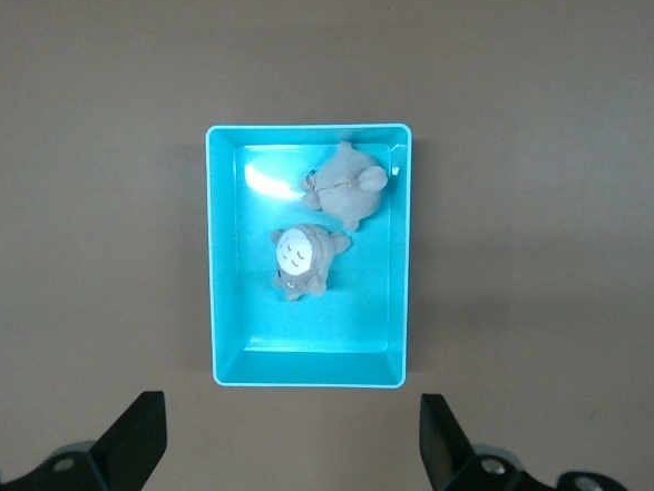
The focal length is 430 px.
The depth at the spot at column 523, row 183 is 61.0 centimetres.
The camera sees the spot at column 71, row 335 at a depth of 64.0 centimetres.
A straight line from the spot at column 523, row 183 to the spot at column 71, row 335 would be 69.9 centimetres long.
The distance separating the spot at column 542, row 210 and the spot at column 64, row 99 is roughly 69.7 centimetres.
